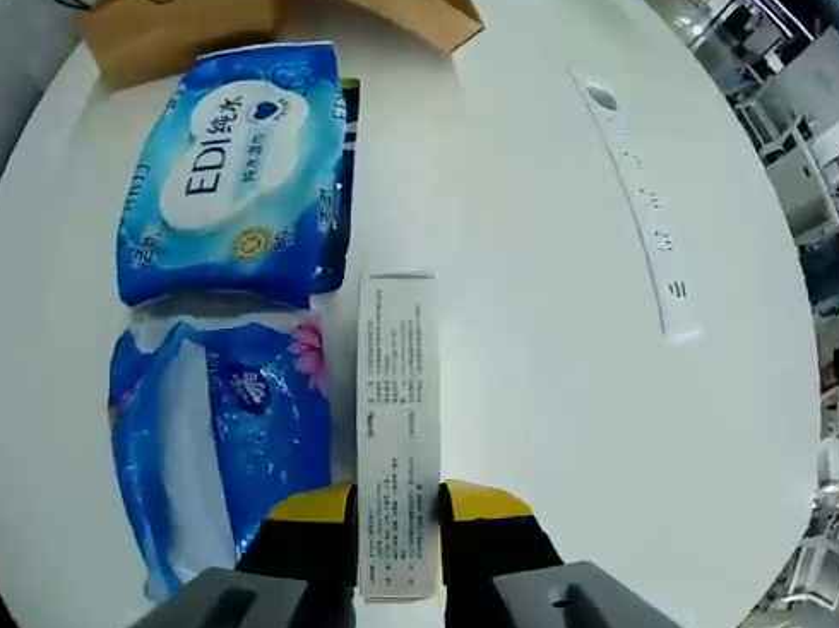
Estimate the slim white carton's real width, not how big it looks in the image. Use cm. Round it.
3 cm
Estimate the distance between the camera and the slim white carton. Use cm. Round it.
11 cm
